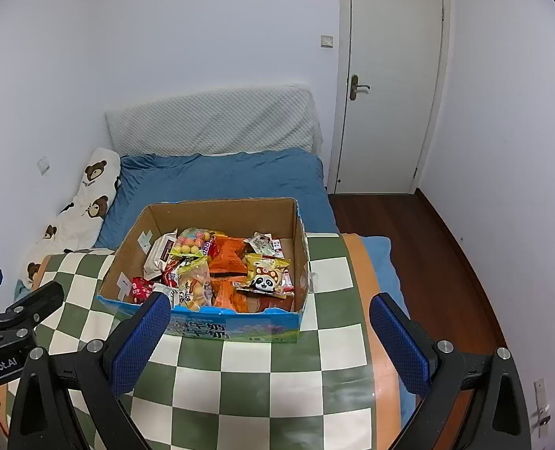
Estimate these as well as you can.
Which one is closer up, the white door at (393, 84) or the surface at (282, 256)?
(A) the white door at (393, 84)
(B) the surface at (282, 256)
(B)
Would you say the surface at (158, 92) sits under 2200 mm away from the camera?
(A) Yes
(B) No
(A)
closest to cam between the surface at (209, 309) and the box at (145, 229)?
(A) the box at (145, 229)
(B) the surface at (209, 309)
(B)
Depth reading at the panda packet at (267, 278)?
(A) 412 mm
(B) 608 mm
(A)
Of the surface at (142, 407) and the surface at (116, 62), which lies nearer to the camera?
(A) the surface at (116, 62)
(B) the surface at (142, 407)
(B)
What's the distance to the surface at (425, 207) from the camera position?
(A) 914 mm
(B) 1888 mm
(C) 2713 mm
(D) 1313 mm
(B)
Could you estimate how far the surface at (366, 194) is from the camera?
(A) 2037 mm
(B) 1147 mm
(A)
